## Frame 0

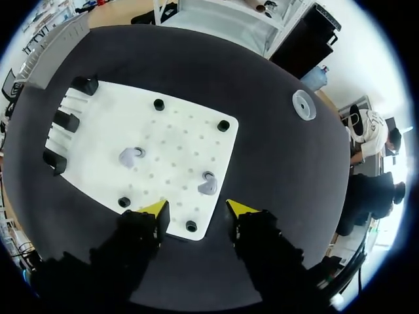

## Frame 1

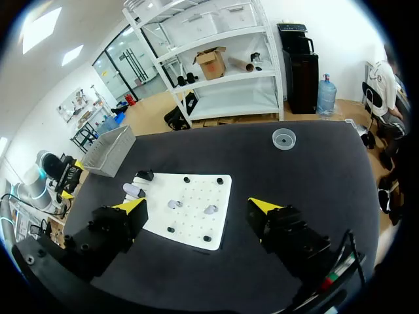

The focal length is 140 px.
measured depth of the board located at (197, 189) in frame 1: 29.6 cm
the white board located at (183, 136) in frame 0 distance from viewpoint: 15.7 cm
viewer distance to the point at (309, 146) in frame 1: 25.5 cm
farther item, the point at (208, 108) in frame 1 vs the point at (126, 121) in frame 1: the point at (126, 121) in frame 1
